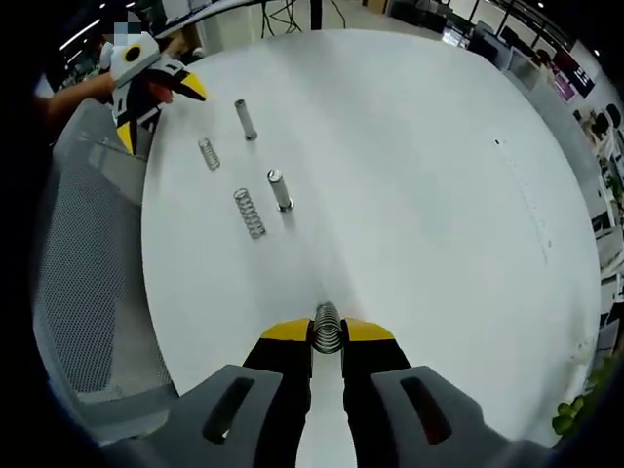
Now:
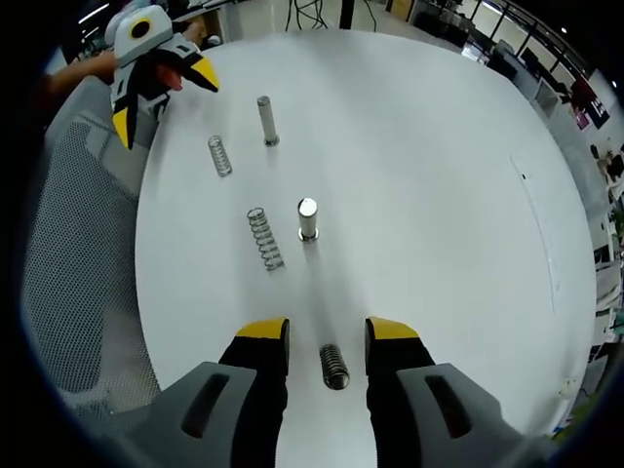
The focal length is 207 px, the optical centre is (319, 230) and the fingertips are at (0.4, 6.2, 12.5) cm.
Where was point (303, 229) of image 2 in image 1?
[279, 201]
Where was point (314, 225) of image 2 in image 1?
[287, 195]
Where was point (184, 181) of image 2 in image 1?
[181, 178]
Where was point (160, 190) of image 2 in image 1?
[161, 189]
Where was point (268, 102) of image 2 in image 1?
[244, 104]
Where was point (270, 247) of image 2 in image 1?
[254, 219]
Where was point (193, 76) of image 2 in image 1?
[183, 89]
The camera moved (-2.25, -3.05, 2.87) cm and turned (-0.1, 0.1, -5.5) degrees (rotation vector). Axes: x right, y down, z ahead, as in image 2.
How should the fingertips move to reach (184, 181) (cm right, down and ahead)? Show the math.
In image 1: (181, 178)
Lens distortion: too large to triangulate
Depth by eye ~ 18.6 cm
Right of the camera ~ -14.7 cm
Down from the camera ~ -5.3 cm
Offset = (right, down, depth) - fingertips = (-14.7, -5.3, 18.6) - (0.4, 6.2, 12.5) = (-15.1, -11.5, 6.1) cm
Is that point where the fingertips would close? no
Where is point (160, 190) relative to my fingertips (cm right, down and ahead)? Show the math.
In image 1: (161, 189)
Lens distortion: too large to triangulate
Depth by eye ~ 18.3 cm
Right of the camera ~ -18.4 cm
Down from the camera ~ -4.6 cm
Offset = (right, down, depth) - fingertips = (-18.4, -4.6, 18.3) - (0.4, 6.2, 12.5) = (-18.8, -10.8, 5.8) cm
Is that point where the fingertips would close? no
